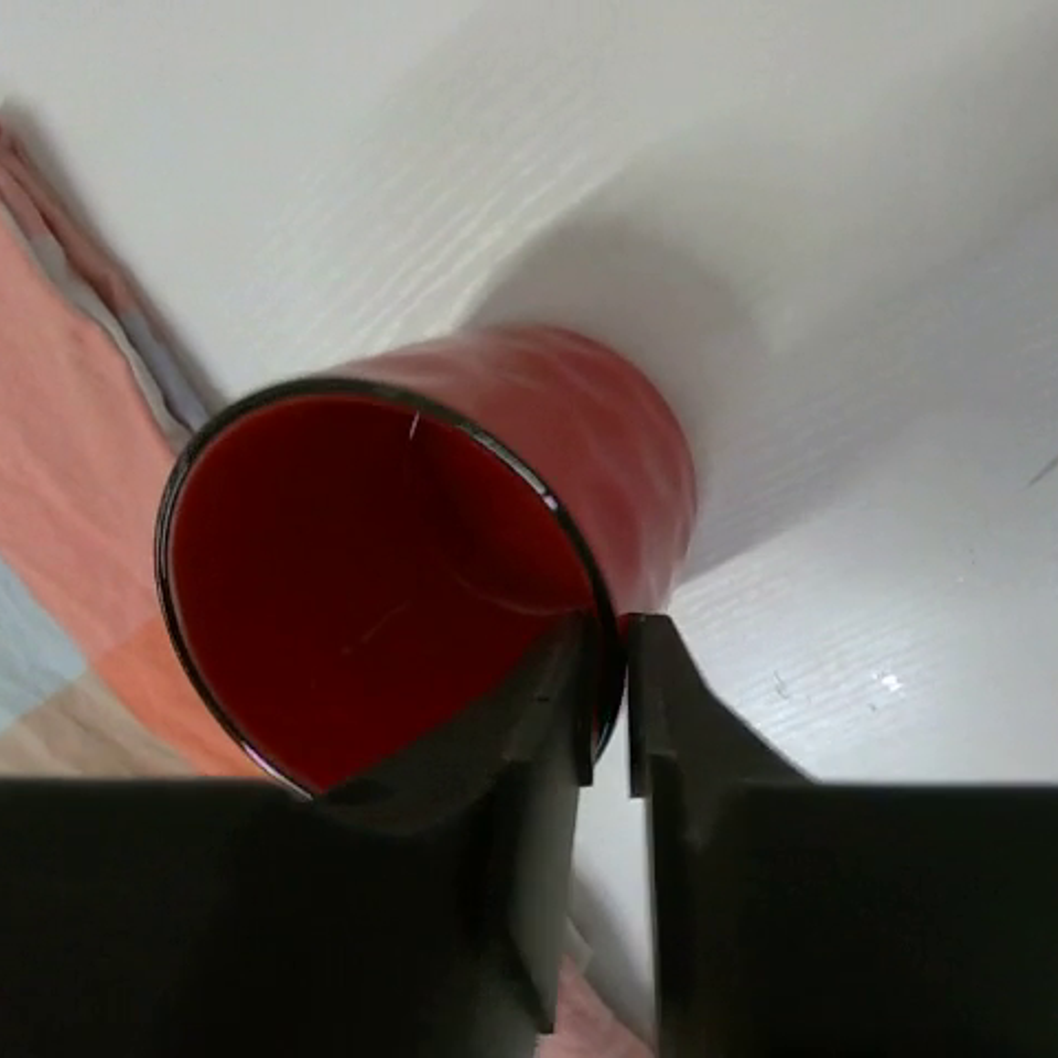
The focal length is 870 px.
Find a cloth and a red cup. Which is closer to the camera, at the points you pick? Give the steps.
Cloth: pixel (62, 406), depth: about 24.0 cm
Red cup: pixel (391, 519), depth: about 20.5 cm
Comparison: 20.5 < 24.0
Answer: red cup
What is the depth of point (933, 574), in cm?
20.7
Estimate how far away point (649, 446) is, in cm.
18.6
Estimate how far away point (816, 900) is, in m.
0.03
